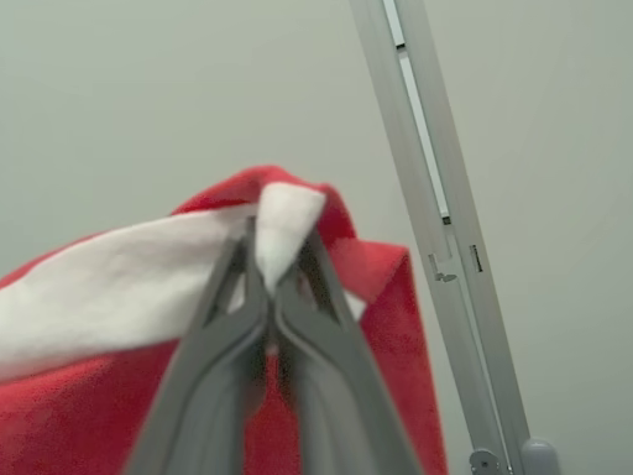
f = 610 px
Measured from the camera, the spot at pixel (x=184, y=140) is 808 mm away.
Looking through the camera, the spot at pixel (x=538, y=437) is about 807 mm away.
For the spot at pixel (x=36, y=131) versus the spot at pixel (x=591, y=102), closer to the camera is the spot at pixel (x=591, y=102).
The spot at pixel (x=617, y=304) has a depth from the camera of 734 mm.
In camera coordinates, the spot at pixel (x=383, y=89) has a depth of 727 mm.
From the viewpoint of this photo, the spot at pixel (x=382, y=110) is 735 mm away.
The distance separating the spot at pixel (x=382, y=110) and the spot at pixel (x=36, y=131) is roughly 509 mm.
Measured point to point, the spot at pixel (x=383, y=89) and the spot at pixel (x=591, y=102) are 222 mm apart.
